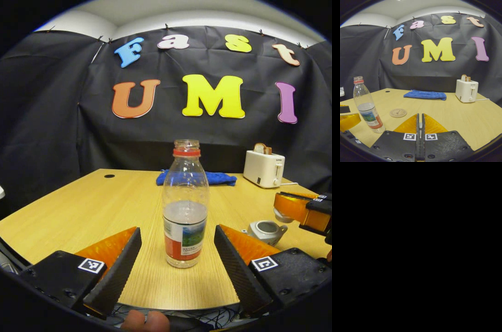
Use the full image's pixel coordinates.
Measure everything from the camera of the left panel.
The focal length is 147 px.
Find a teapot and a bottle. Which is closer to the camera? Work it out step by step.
Teapot: pixel (265, 230), depth ≈ 19.9 cm
Bottle: pixel (185, 207), depth ≈ 15.8 cm
Depths: 15.8 < 19.9
Closer: bottle
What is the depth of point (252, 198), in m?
0.462
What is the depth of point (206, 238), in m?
0.266
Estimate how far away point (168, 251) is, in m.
0.184
